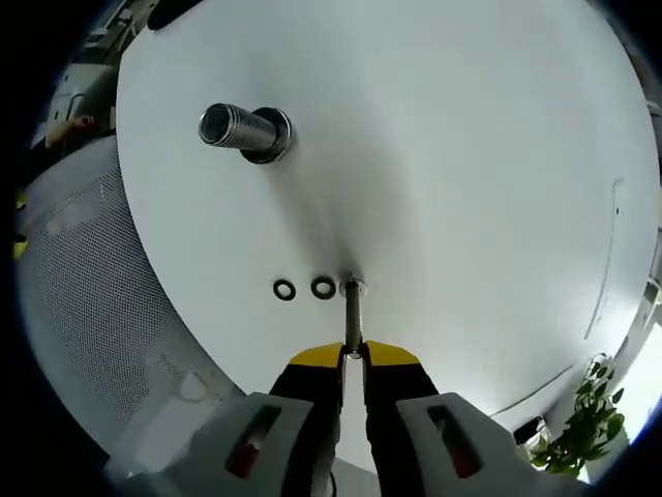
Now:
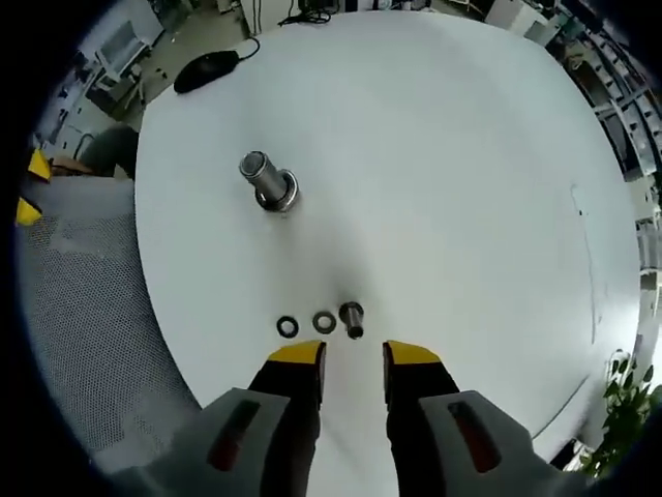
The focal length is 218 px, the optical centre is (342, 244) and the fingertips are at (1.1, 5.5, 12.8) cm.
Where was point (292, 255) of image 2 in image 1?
[286, 213]
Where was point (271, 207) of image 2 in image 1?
[260, 158]
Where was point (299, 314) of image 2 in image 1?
[295, 278]
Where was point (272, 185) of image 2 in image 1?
[256, 134]
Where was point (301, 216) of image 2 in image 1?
[297, 166]
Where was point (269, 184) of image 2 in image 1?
[251, 135]
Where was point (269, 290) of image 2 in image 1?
[261, 253]
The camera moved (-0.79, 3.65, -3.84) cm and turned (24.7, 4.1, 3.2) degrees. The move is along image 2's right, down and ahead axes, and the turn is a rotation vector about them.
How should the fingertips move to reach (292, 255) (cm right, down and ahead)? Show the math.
Match in image 1: (286, 213)
Lens distortion: small
With the camera's turn undone = (286, 213) rotated by (-24.7, -4.1, -3.2) degrees = (267, 313)
Parallax in y = 313 - 255 = 58 px
Pixels from centre = 313 - 244 = 69 px
Depth = (focal length · move down - pixels from centre · move ahead) / parallax = (218 · 3.65 - 69 · (-3.84)) / 58 = (795.7 - (-264.96)) / 58 = 1060.66 / 58 = 18.3 cm
Right of the camera = (x - centre x) · depth / focal length = (292 - 342) · 18.3 / 218 = -4.2 cm
Down from the camera = (y - centre y) · depth / focal length = (255 - 244) · 18.3 / 218 = 0.9 cm
Offset = (right, down, depth) - fingertips = (-4.2, 0.9, 18.3) - (1.1, 5.5, 12.8) = (-5.3, -4.6, 5.5) cm
Between the fingers? no
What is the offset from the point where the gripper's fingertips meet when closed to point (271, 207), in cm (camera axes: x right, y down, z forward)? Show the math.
Match in image 1: (260, 158)
Lens distortion: too large to triangulate
Estimated depth ≈ 17.1 cm
Right of the camera ≈ -5.9 cm
Down from the camera ≈ -3.0 cm
Offset = (right, down, depth) - fingertips = (-5.9, -3.0, 17.1) - (1.1, 5.5, 12.8) = (-7.0, -8.5, 4.3) cm
Between the fingers? no
